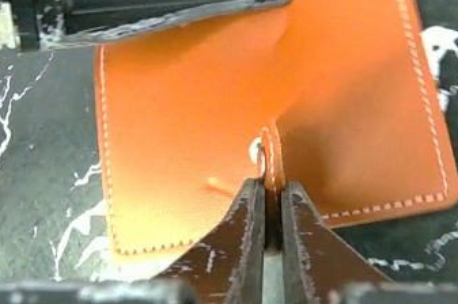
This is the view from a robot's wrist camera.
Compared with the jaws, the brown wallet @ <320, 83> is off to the right.
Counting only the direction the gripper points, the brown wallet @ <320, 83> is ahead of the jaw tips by 33 mm.
